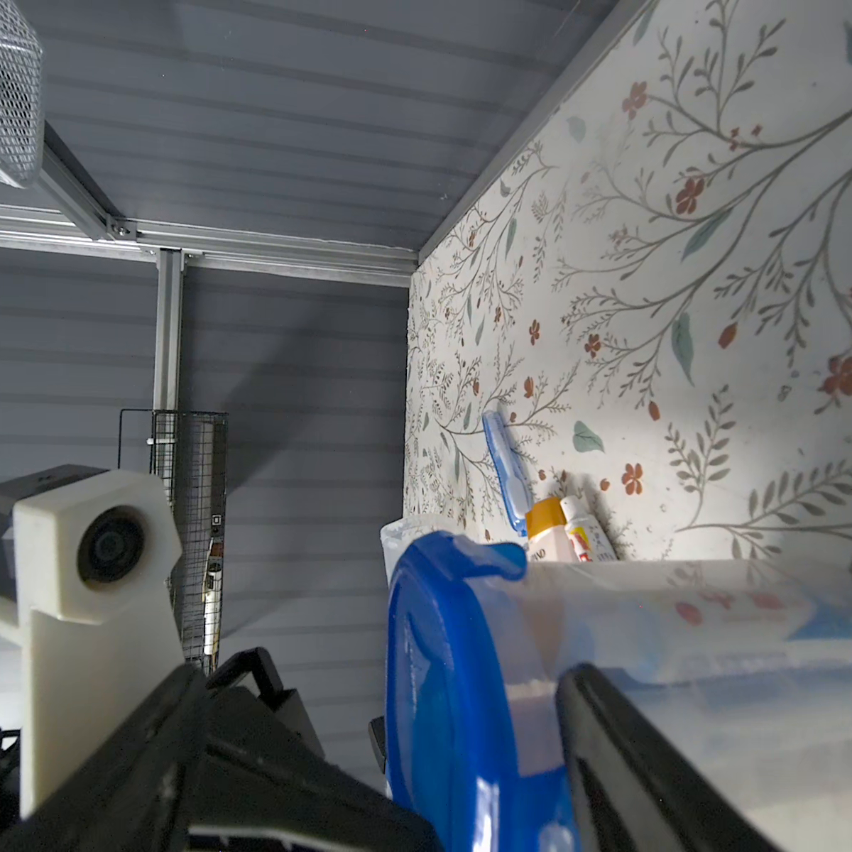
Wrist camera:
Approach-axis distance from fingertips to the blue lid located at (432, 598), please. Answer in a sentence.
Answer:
Projected onto the approach axis, the distance from the fingertips to the blue lid located at (432, 598) comes to 0.020 m.
